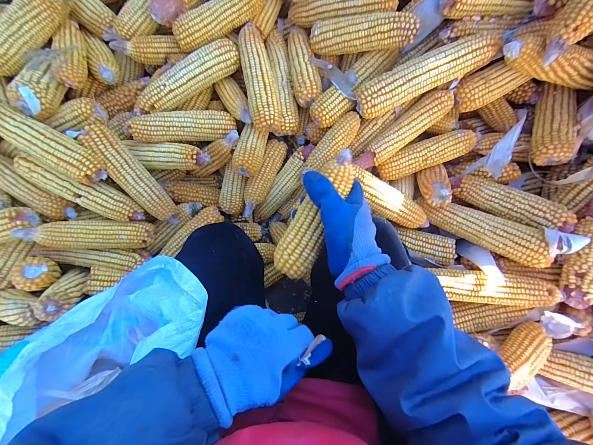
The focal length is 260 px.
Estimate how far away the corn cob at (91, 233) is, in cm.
48.3
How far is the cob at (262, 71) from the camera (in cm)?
49.4
